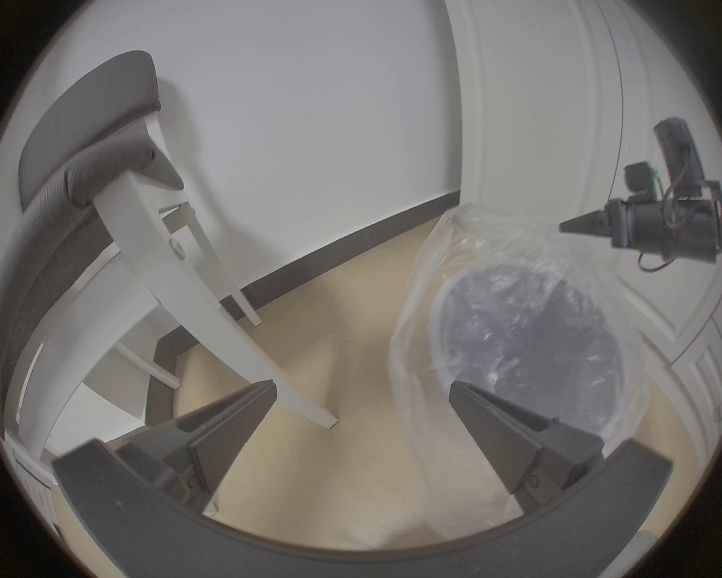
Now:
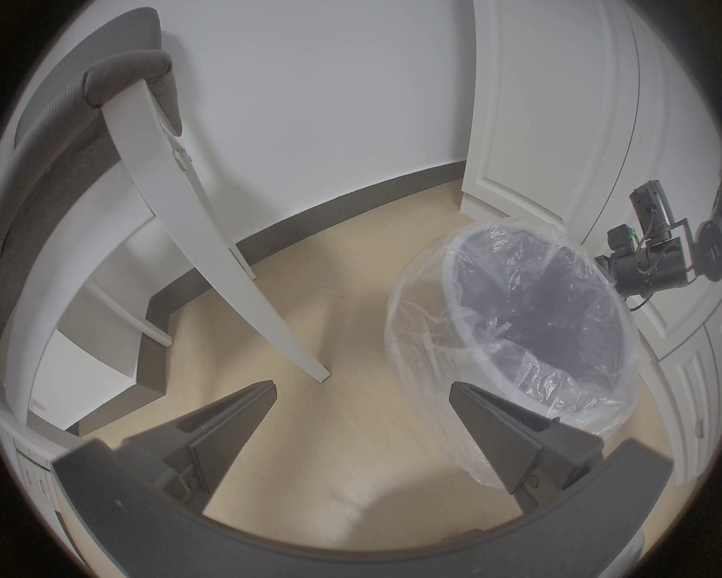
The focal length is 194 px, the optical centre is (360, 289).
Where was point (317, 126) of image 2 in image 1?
[314, 172]
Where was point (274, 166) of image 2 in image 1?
[275, 213]
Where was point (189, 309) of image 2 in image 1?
[197, 351]
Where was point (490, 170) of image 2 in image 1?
[485, 200]
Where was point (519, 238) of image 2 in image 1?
[518, 278]
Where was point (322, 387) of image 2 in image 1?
[329, 433]
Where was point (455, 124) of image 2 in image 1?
[447, 156]
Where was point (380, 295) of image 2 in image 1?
[384, 337]
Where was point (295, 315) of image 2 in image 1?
[300, 360]
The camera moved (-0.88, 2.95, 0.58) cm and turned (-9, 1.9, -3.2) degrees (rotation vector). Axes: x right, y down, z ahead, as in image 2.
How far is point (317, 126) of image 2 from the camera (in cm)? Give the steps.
In image 1: (314, 172)
Lens distortion: too large to triangulate
Depth by eye ≈ 41.3 cm
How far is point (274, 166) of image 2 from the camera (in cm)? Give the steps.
In image 1: (275, 213)
Lens distortion: too large to triangulate
Depth by eye ≈ 43.1 cm
